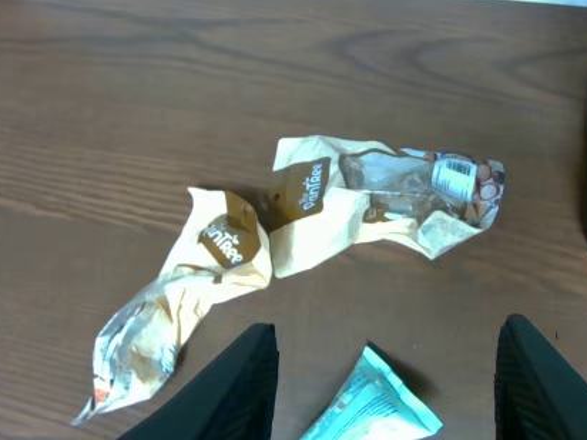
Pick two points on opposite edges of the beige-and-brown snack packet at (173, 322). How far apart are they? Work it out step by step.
True size ~ 18.4 cm
Edges: (122, 406), (248, 204)
Size in pixels = sqrt((248 - 122)**2 + (406 - 204)**2) = 238 px
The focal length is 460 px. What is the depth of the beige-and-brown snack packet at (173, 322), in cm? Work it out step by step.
Depth = focal length * true size / size in pixels = 460 * 18.4 / 238 = 35.6 cm
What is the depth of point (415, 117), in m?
0.495
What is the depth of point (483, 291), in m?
0.414
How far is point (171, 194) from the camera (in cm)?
47.0
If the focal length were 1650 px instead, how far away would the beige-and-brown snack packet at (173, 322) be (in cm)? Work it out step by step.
Depth = focal length * true size / size in pixels = 1650 * 18.4 / 238 = 127.6 cm
